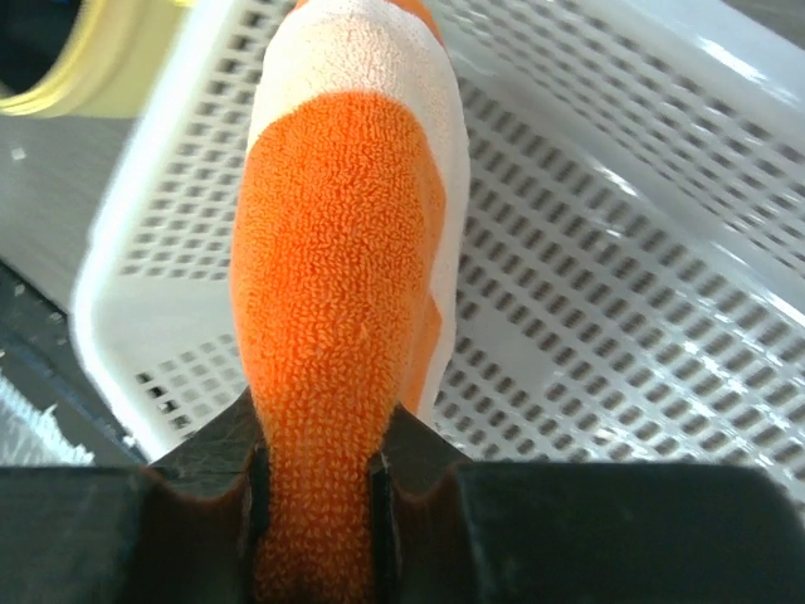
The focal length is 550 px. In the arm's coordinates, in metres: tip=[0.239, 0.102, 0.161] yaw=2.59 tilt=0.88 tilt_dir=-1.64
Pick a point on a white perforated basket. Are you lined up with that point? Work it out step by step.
White perforated basket: pixel (666, 296)
Where the gripper would land if lowered vertically: (473, 312)
Gap right in the image ≈ 0.085 m
Gap up in the image ≈ 0.013 m
Image right, in the arm's axes = (cos(yaw), sin(yaw)) = (cos(2.59), sin(2.59)) = (-0.852, 0.524)
Image up, in the arm's axes = (-sin(yaw), cos(yaw)) = (-0.524, -0.852)
Move = gap right · image right + gap up · image up = 0.085 · (-0.852, 0.524) + 0.013 · (-0.524, -0.852) = (-0.079, 0.033) m
Goal = tip + move = (0.239, 0.102) + (-0.079, 0.033) = (0.160, 0.135) m
Length of the move = √((-0.079)² + 0.033²) = 0.086 m
Lined up (within 0.02 m)? 0.086 ≥ 0.02, so no
